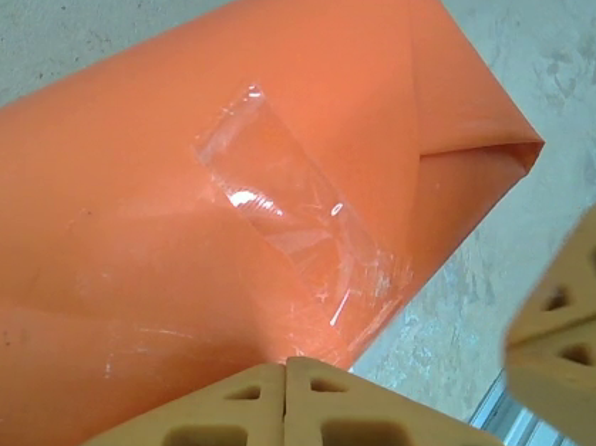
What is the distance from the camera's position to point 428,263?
0.119 m

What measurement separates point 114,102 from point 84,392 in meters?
0.042

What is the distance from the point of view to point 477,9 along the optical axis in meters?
0.388

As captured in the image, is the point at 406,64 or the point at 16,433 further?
the point at 406,64

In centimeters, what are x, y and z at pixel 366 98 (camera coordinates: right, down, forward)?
(1.4, -2.5, 11.0)

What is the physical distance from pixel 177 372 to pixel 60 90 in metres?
0.046

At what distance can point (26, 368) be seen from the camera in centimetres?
7.2

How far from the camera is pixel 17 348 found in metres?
0.071

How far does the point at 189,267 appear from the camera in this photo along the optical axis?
0.086 metres

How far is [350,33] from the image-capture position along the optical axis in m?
0.110

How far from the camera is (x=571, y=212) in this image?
0.433m

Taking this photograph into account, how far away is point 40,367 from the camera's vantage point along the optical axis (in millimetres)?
73

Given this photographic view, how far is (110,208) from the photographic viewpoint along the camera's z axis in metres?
0.079

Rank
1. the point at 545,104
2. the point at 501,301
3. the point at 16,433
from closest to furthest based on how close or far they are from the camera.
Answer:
the point at 16,433 < the point at 501,301 < the point at 545,104

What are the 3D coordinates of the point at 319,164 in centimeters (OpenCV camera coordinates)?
(0.4, -1.1, 10.2)

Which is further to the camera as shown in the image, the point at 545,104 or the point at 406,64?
the point at 545,104

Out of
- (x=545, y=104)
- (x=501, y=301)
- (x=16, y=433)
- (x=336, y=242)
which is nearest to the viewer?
(x=16, y=433)

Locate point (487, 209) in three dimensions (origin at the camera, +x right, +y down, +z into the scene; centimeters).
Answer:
(4.4, -0.3, 13.2)

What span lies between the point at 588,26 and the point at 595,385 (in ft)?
1.536

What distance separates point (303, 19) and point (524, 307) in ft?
0.243

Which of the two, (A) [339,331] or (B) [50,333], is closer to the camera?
(B) [50,333]
